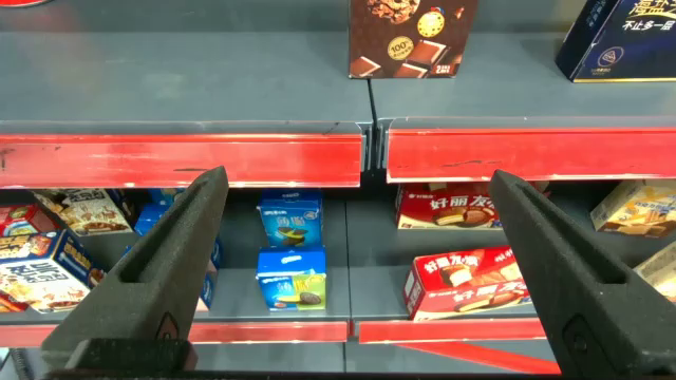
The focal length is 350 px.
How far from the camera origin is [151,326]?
70 millimetres

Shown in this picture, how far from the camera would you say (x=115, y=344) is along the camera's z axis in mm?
62

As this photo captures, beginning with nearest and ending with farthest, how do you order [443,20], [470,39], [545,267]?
1. [545,267]
2. [443,20]
3. [470,39]

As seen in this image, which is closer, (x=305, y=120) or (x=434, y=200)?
(x=305, y=120)

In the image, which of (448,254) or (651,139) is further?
(448,254)

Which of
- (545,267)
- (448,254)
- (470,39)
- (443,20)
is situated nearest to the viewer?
(545,267)

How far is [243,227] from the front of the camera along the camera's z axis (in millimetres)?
648

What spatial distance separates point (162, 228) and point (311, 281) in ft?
1.337

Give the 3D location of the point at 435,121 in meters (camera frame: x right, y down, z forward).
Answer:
(0.071, -0.050, 0.246)

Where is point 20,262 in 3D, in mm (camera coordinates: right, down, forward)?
(-411, 91, 453)

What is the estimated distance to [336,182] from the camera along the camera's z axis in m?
0.258

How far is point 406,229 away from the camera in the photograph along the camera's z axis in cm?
65.6

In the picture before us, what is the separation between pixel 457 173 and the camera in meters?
0.256

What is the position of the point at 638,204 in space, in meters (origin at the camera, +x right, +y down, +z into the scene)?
(0.513, 0.020, 0.583)

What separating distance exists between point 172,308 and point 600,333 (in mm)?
93

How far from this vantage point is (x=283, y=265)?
472 millimetres

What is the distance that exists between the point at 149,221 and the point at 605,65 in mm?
562

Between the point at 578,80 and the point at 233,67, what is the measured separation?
28.2 centimetres

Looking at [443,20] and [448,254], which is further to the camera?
[448,254]

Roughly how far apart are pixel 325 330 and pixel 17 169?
450 millimetres

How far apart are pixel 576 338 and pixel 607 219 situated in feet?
2.283

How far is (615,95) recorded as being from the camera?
0.871 ft

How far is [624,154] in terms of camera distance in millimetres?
252
